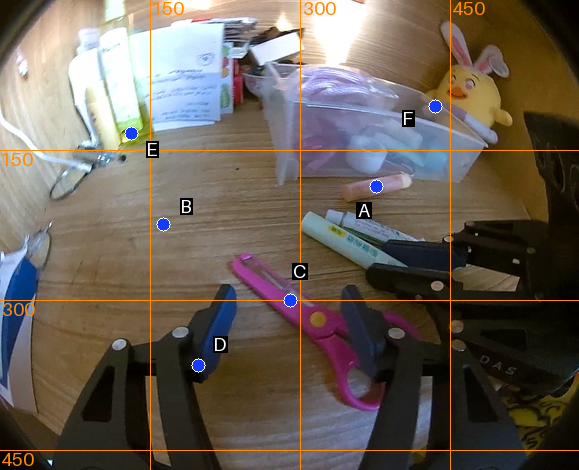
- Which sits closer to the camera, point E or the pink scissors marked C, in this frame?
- The pink scissors marked C.
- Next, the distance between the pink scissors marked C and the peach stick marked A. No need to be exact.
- 13 cm.
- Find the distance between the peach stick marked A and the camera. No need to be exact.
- 18 cm.
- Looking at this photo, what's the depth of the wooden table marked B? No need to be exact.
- 15 cm.
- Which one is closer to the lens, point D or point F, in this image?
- Point D.
